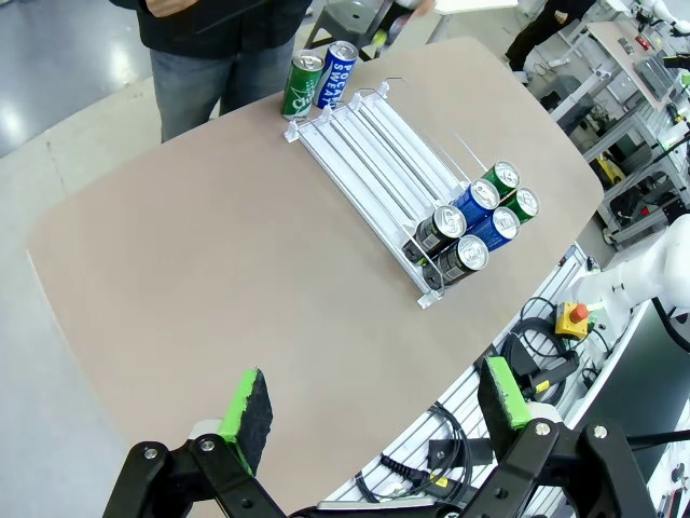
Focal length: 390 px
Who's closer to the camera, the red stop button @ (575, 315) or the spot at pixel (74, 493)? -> the red stop button @ (575, 315)
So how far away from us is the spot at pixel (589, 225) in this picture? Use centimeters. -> 215.5 centimeters
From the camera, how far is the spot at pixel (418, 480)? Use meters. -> 0.648 meters
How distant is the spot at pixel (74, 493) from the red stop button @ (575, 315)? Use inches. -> 65.6 inches
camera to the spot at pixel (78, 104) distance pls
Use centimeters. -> 147.2 centimeters
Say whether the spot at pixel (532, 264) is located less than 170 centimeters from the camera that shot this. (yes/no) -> yes
